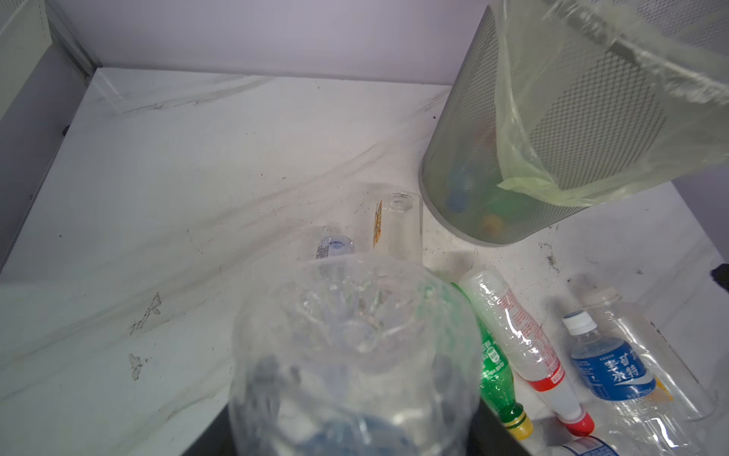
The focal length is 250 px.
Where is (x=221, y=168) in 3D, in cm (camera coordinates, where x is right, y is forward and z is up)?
(-21.8, 40.6, 8.1)

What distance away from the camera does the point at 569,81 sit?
0.178m

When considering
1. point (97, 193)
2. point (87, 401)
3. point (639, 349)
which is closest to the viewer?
point (87, 401)

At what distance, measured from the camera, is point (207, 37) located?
46.1 cm

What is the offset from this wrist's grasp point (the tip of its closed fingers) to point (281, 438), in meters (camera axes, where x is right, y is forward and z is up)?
(-0.020, -0.031, 0.000)

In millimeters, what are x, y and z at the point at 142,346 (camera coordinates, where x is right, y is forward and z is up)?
(-252, 298, -134)

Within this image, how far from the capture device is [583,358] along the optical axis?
0.325m

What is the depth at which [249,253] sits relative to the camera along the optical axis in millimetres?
357

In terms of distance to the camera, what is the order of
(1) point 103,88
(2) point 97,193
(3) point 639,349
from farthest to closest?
1. (1) point 103,88
2. (2) point 97,193
3. (3) point 639,349

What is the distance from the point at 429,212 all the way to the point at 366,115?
0.215m

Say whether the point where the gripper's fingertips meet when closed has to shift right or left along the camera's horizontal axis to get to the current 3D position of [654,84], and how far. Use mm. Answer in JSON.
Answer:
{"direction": "right", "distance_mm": 174}

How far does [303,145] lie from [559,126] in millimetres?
357

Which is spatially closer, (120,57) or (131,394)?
(131,394)

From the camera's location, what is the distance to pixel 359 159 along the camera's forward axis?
44.8cm

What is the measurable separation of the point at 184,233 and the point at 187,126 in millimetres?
188

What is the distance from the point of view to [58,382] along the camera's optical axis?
27.5cm

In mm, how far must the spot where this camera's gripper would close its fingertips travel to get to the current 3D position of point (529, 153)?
221

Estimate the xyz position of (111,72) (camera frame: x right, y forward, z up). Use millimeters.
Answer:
(-444, 459, 255)

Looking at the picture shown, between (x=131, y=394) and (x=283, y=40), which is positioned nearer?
(x=131, y=394)

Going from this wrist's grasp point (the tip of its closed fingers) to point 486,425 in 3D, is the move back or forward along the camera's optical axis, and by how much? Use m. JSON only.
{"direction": "back", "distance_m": 0.031}

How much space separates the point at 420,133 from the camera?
0.492 metres

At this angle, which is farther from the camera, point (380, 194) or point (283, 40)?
point (283, 40)

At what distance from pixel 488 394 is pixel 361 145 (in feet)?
1.253

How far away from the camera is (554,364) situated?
0.982ft

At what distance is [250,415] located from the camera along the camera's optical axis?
0.221 feet

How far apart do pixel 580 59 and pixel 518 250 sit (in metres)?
0.305

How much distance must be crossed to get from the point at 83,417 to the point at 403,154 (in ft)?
1.700
